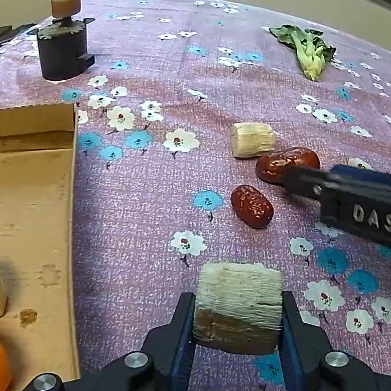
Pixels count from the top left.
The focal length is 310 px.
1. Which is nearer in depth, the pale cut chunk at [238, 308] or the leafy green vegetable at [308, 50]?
the pale cut chunk
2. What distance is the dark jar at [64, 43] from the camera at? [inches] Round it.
10 inches
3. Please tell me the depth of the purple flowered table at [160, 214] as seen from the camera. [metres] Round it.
0.20 metres
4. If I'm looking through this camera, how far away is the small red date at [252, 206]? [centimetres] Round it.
20 centimetres
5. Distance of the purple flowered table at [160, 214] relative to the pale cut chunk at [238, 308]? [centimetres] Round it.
12 centimetres
